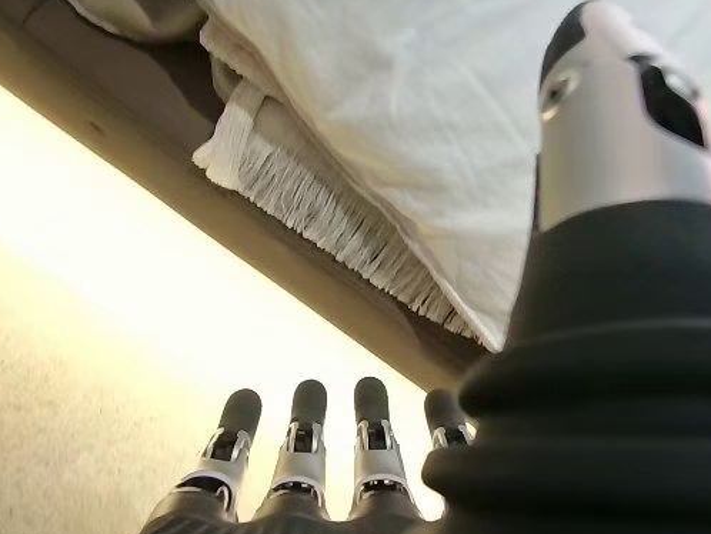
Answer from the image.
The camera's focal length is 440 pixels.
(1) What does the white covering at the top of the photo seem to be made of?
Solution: Soft woven fabric
(2) Depth reading at the fringed textured cover at 316,203? Tell me briefly.
Solution: Roughly 266 mm.
(3) From the viewpoint of this shot, is the spot at pixel 236,253 under 700 mm away? Return a boolean.
Solution: true
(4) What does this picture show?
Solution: A black and silver robotic hand is near white bedding with a fringed edge, beside a brown ledge with a bright glow along the pale floor.
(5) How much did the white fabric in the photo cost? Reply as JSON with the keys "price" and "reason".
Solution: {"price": null, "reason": "The photo can't show what the fabric cost."}
